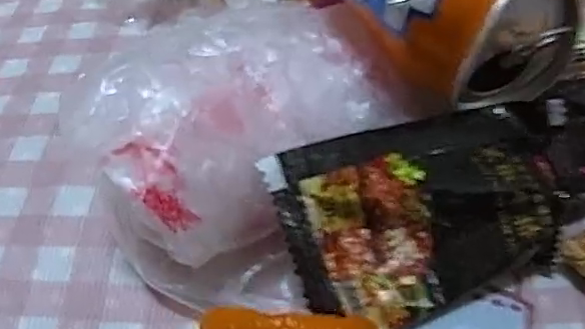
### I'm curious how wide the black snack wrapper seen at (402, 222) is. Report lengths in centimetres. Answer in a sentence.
It measures about 5.0 centimeters.

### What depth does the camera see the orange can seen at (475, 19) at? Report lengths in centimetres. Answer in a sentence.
The depth is 14.5 centimeters.

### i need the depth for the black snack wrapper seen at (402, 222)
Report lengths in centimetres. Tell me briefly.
Roughly 15.6 centimeters.

